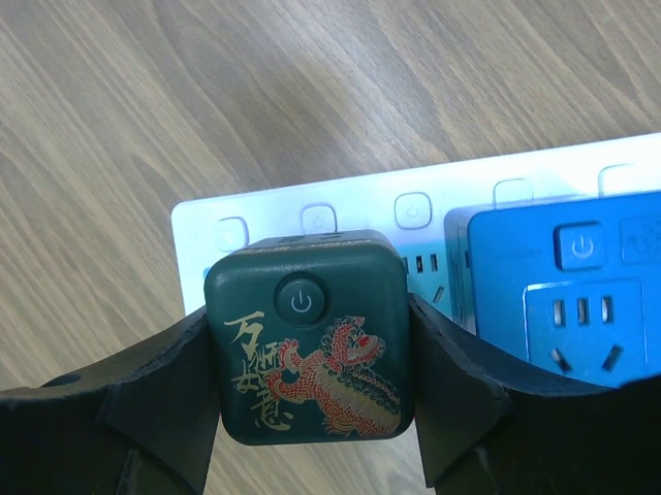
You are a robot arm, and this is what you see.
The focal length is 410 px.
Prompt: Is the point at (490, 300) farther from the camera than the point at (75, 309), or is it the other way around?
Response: the point at (75, 309)

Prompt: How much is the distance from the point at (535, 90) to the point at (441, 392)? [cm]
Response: 16.3 cm

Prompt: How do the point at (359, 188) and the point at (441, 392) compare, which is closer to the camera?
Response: the point at (441, 392)

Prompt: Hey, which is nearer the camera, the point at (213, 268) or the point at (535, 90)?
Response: the point at (213, 268)

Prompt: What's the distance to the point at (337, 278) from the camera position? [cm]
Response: 10.9 cm

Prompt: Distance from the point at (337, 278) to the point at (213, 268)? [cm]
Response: 3.5 cm

